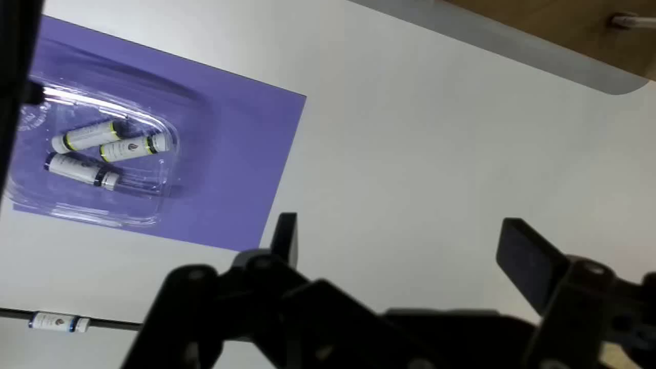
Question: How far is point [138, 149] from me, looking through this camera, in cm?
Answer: 44.7 cm

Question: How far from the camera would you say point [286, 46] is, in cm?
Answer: 43.9 cm

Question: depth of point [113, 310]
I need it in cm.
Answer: 61.1 cm

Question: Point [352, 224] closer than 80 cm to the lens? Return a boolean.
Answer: true

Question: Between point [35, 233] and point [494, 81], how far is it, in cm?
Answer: 65.4 cm

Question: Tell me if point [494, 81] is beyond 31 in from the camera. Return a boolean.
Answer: false

